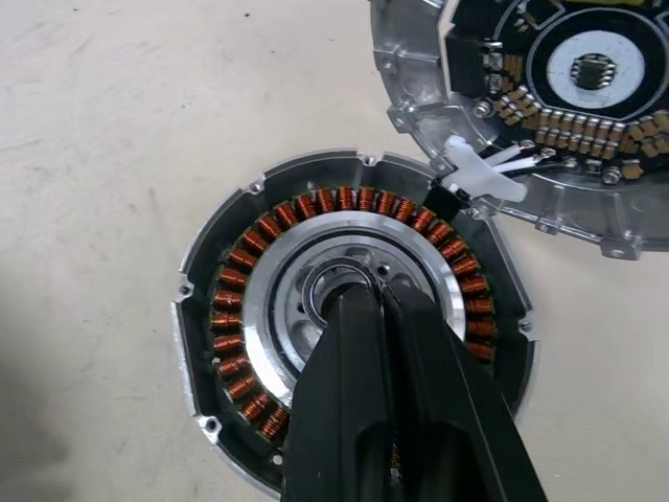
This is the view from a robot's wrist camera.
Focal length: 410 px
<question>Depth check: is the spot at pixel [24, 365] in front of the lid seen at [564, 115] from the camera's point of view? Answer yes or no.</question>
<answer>No.</answer>
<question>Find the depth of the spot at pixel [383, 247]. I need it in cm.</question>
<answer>It's roughly 11.8 cm from the lens.</answer>
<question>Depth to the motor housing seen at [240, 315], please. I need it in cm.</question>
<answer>It's about 11.2 cm away.</answer>
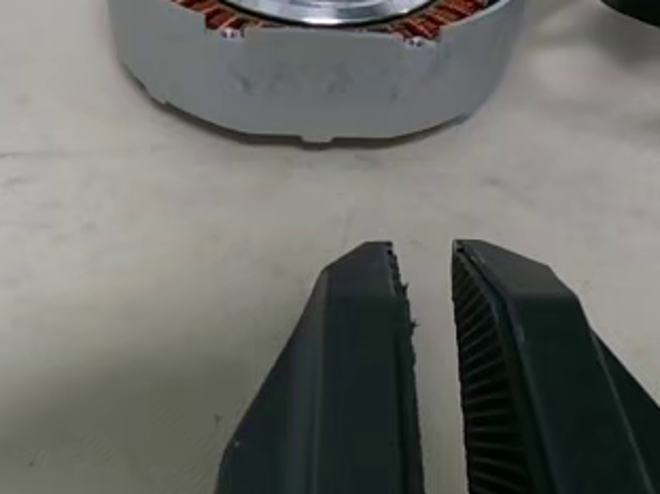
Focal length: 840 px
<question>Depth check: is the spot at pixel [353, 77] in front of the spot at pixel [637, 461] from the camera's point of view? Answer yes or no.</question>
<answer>No.</answer>
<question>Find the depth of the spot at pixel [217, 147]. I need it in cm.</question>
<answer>It's roughly 16.7 cm from the lens.</answer>
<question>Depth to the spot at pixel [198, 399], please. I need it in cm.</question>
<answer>It's about 12.6 cm away.</answer>
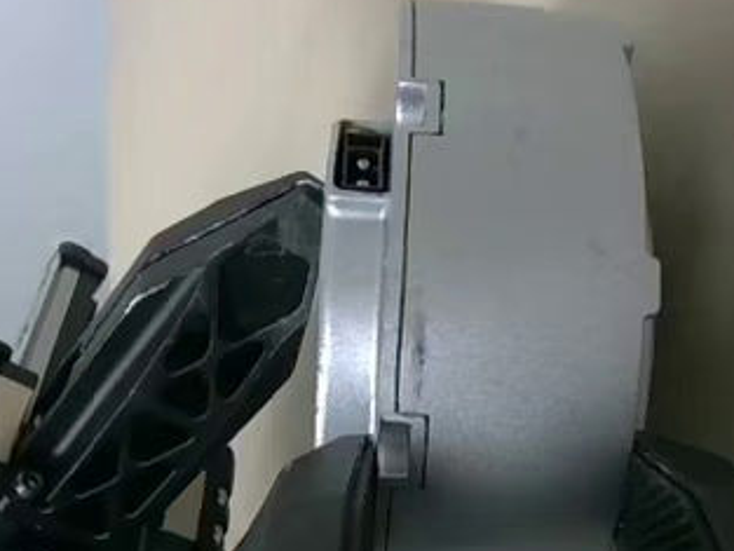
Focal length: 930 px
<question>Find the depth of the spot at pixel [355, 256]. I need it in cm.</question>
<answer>It's roughly 9.5 cm from the lens.</answer>
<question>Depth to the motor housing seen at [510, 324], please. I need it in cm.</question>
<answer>It's about 8.9 cm away.</answer>
